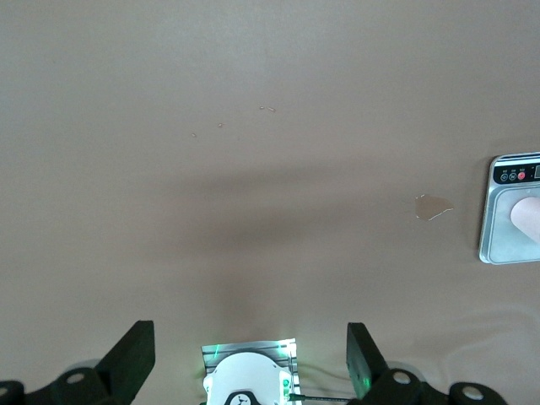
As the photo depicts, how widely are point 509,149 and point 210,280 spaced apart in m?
0.578

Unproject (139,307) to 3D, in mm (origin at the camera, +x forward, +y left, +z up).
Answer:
(638, 261, -199)

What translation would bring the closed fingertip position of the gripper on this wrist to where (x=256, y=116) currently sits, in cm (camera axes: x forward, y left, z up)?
(35.9, 1.5, 20.7)

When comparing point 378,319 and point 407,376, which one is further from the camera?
point 378,319

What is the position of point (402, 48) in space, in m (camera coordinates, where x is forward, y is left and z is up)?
(0.495, -0.197, 0.241)

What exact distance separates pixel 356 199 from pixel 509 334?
0.468m

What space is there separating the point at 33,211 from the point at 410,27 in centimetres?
68.8

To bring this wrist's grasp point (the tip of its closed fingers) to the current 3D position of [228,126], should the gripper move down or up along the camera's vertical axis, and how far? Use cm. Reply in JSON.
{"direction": "up", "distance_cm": 19.0}

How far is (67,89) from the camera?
50.2 cm

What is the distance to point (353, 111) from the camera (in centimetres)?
52.5

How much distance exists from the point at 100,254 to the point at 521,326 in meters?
0.858

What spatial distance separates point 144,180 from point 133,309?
0.268 m

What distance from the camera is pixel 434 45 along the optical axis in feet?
1.624

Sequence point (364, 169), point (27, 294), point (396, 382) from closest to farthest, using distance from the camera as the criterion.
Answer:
1. point (396, 382)
2. point (364, 169)
3. point (27, 294)

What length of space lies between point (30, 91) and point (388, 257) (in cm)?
66.4

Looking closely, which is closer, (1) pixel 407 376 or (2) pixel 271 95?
(1) pixel 407 376

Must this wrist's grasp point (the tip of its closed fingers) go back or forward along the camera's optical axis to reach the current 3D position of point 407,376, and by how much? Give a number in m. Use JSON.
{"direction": "back", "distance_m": 0.061}

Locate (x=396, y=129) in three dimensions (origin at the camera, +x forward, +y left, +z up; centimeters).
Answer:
(53.7, -20.5, 12.6)

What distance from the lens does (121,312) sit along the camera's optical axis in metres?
0.642

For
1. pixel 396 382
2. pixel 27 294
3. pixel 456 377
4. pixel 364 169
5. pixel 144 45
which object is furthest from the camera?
pixel 456 377

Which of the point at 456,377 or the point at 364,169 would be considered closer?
the point at 364,169

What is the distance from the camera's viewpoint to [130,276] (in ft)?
2.016

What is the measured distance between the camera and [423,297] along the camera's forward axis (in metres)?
0.649

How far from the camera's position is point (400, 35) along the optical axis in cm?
48.9

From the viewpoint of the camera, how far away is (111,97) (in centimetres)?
50.7

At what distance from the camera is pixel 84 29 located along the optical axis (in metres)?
0.475

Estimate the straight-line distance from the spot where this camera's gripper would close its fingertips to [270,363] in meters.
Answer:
0.572
